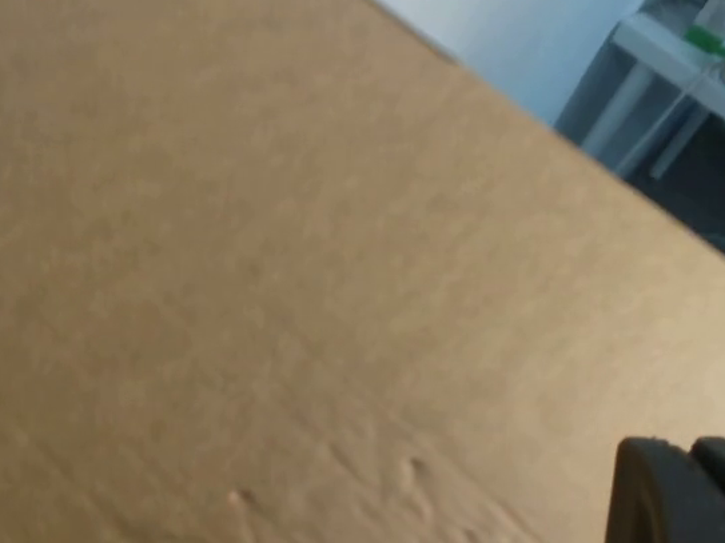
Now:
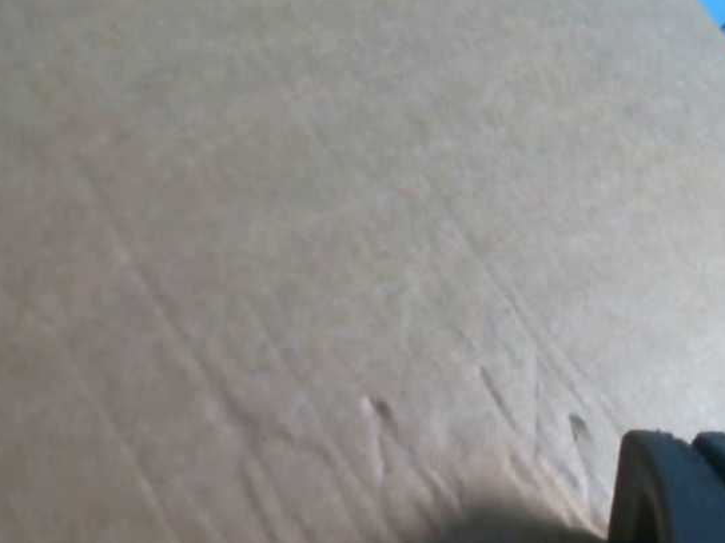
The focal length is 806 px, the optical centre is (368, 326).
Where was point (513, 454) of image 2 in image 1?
[363, 502]
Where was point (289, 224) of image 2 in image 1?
[151, 376]
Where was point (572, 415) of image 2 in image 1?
[411, 459]
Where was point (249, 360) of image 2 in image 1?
[132, 489]
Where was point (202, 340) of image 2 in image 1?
[93, 484]
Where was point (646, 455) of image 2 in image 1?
on the gripper
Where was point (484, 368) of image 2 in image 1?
[330, 443]
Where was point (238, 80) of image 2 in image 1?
[94, 278]
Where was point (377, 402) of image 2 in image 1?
[242, 492]
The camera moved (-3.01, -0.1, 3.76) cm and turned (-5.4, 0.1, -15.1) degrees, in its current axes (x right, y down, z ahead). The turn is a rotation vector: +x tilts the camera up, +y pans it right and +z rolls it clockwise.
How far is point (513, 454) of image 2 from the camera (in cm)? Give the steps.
Same point in image 1: (363, 502)
Lens distortion: small
Corrected for the turn = (363, 502) rotated by (5.4, -0.1, 15.1) degrees = (327, 417)
Parallax in x = 327 − 513 = -186 px
Pixels from centre = 327 − 368 = -41 px
Depth = (focal length × move right − pixels from centre × move ahead) ÷ parallax = (806 × (-3.01) − (-41) × 3.76) ÷ (-186) = (-2426.06 − (-154.16)) ÷ (-186) = -2271.9 ÷ (-186) = 12.2 cm
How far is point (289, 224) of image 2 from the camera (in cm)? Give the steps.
Same point in image 1: (151, 376)
Lens distortion: small
Corrected for the turn = (151, 376) rotated by (5.4, -0.1, 15.1) degrees = (154, 242)
Parallax in x = 154 − 289 = -135 px
Pixels from centre = 154 − 368 = -214 px
Depth = (focal length × move right − pixels from centre × move ahead) ÷ parallax = (806 × (-3.01) − (-214) × 3.76) ÷ (-135) = (-2426.06 − (-804.64)) ÷ (-135) = -1621.42 ÷ (-135) = 12.0 cm
